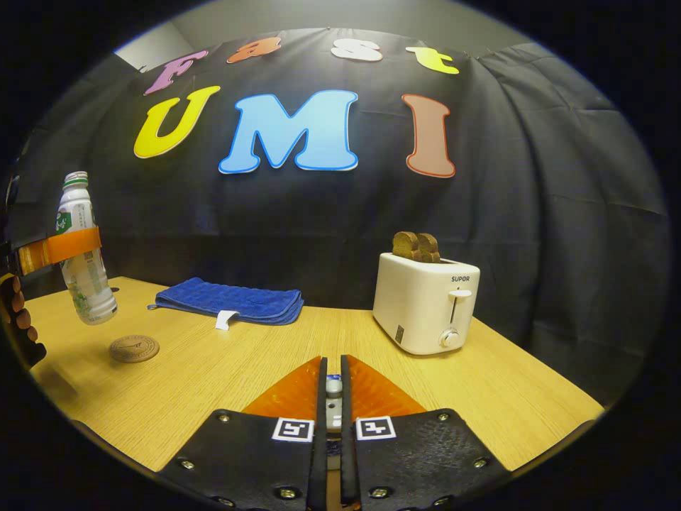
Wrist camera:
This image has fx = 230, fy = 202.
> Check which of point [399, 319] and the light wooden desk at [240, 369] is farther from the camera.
point [399, 319]
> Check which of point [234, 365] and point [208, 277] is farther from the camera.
point [208, 277]
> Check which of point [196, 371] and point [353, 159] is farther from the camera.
point [353, 159]
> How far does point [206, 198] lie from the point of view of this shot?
19.7 in
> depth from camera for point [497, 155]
18.9 in
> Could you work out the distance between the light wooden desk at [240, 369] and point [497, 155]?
32.4 in
